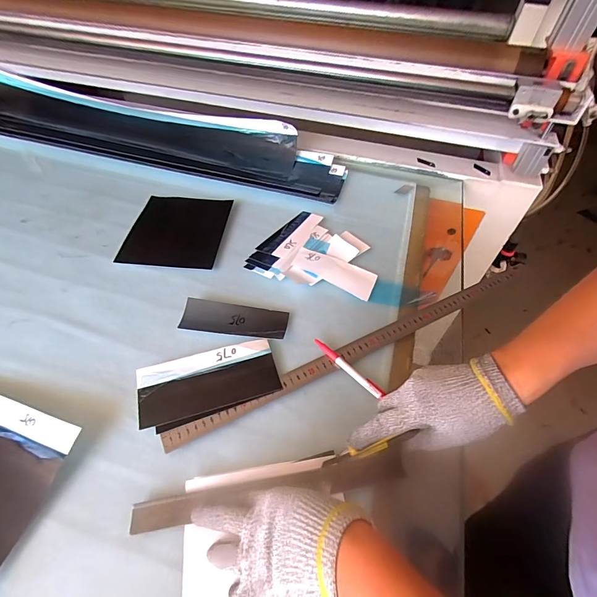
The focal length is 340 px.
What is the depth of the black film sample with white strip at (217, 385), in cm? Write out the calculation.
Opposite edges: (137, 404), (275, 366)
True size across the view ≈ 18.8 cm
Size in pixels = √((275 − 137)² + (404 − 366)²) = 143 px
Depth = focal length × true size / size in pixels = 340 × 18.8 / 143 = 44.7 cm
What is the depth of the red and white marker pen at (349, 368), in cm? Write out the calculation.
Opposite edges: (314, 341), (383, 397)
True size across the view ≈ 12.0 cm
Size in pixels = √((383 − 314)² + (397 − 341)²) = 89 px
Depth = focal length × true size / size in pixels = 340 × 12.0 / 89 = 45.8 cm
